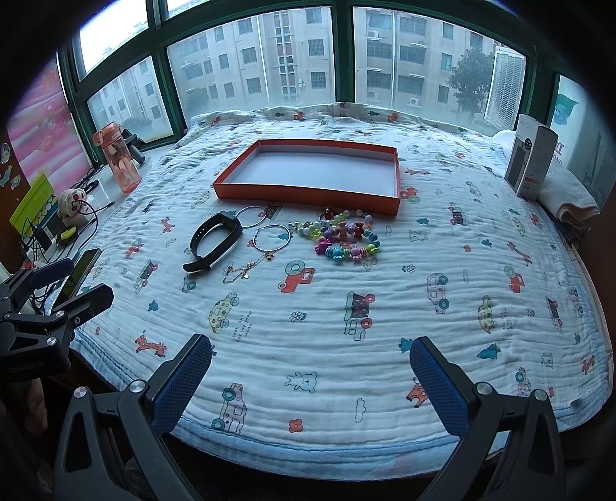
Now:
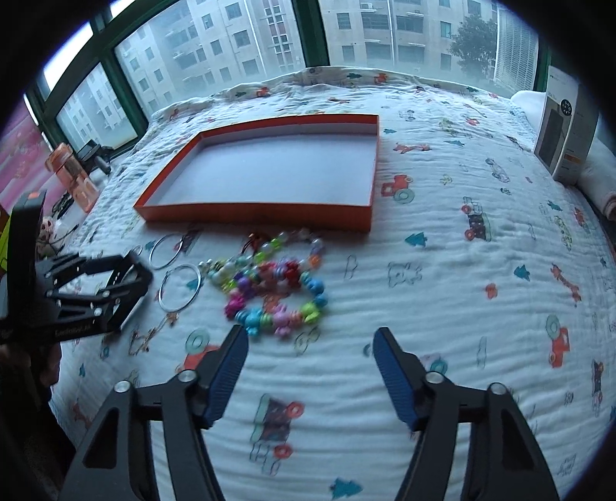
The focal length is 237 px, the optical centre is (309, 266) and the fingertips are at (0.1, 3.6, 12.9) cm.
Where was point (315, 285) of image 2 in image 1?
[374, 235]
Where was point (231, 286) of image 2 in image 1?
[318, 235]
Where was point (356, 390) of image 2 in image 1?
[402, 287]
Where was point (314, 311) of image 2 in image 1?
[375, 247]
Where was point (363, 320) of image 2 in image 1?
[399, 255]
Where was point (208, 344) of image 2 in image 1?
[305, 268]
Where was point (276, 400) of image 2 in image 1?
[357, 294]
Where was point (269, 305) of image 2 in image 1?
[345, 246]
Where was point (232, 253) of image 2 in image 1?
[312, 219]
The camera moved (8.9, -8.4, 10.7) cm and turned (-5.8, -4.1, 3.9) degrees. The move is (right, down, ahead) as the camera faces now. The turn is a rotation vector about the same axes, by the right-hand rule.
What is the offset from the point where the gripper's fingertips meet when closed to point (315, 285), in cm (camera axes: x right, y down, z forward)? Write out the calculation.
Same point in image 1: (374, 235)
Lens distortion: small
Corrected for the turn = (374, 235) rotated by (5.8, 4.1, -3.9) degrees = (391, 204)
Disparity in y = 204 - 285 = -81 px
Pixels from centre = 204 - 266 = -62 px
Depth = (focal length · move down - pixels from centre · move ahead) / disparity = (237 · (-8.4) - (-62) · 10.7) / (-81) = (-1990.8 - (-663.4)) / (-81) = -1327.4 / (-81) = 16.4 cm
Right of the camera = (x - centre x) · depth / focal length = (315 - 309) · 16.4 / 237 = 0.4 cm
Down from the camera = (y - centre y) · depth / focal length = (285 - 266) · 16.4 / 237 = 1.3 cm
Offset = (right, down, depth) - fingertips = (0.4, 1.3, 16.4) - (0.1, 3.6, 12.9) = (0.3, -2.3, 3.5) cm
Would closing now pinch that exact spot? no
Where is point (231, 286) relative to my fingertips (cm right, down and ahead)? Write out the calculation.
Same point in image 1: (318, 235)
Lens distortion: small
Corrected for the turn = (318, 235) rotated by (5.8, 4.1, -3.9) degrees = (332, 209)
Disparity in x = 332 - 231 = 101 px
Pixels from centre = 332 - 309 = 23 px
Depth = (focal length · move right - pixels from centre · move ahead) / disparity = (237 · 8.9 - 23 · 10.7) / 101 = (2109.3 - 246.1) / 101 = 1863.2 / 101 = 18.4 cm
Right of the camera ≈ -6.3 cm
Down from the camera ≈ 1.6 cm
Offset = (right, down, depth) - fingertips = (-6.3, 1.6, 18.4) - (0.1, 3.6, 12.9) = (-6.4, -2.0, 5.5) cm
Would closing now pinch that exact spot? no
